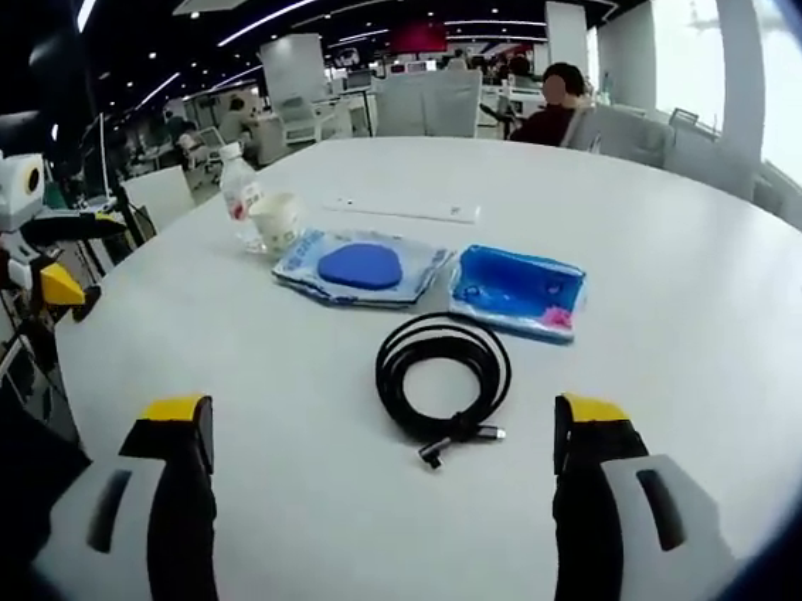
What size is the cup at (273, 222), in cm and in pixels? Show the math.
Actual size: about 6.8 cm
Opposite edges: (258, 231), (300, 209)
Size in the image = sqrt((300 - 258)^2 + (231 - 209)^2) = 47 px
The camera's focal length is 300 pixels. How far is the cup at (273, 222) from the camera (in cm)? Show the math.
Distance from the camera = focal length * actual size / size in the image = 300 * 6.8 / 47 = 43.4 cm
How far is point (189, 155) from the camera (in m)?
3.73
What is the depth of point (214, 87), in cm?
469.2
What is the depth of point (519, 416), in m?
0.20
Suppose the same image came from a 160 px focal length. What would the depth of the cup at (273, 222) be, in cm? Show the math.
Distance from the camera = focal length * actual size / size in the image = 160 * 6.8 / 47 = 23.1 cm
